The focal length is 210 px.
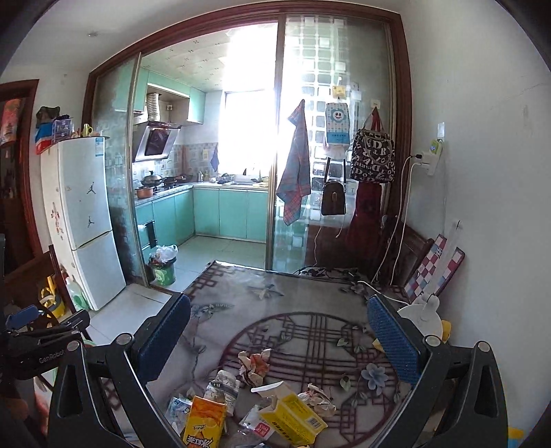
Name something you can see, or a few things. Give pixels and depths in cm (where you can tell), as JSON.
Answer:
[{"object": "crushed clear bottle", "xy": [222, 382]}, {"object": "white lamp", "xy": [422, 315], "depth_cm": 41.1}, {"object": "yellow box", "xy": [292, 416]}, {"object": "orange drink carton", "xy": [203, 424]}]

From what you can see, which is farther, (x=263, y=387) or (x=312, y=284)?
(x=312, y=284)

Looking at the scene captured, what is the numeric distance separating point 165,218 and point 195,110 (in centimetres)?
179.0

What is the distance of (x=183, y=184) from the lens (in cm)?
288.8

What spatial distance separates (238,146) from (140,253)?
7.262 feet

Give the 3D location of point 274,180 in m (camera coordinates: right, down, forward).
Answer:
(-0.011, -0.312, 1.237)

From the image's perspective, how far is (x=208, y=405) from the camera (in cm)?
26.0

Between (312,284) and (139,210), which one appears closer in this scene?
(312,284)

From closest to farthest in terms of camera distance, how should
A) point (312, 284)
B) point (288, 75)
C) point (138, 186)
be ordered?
point (312, 284)
point (288, 75)
point (138, 186)

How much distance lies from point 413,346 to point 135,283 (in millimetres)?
2355

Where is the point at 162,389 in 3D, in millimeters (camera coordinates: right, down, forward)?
(-249, 342, 321)

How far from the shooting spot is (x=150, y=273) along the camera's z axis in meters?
1.856

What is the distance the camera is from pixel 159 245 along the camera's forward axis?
2.304m

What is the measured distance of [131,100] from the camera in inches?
46.88

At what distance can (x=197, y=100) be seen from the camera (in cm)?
275.7

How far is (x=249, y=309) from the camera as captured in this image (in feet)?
2.053

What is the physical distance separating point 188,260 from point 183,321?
98.35 inches

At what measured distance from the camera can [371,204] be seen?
109.8 cm
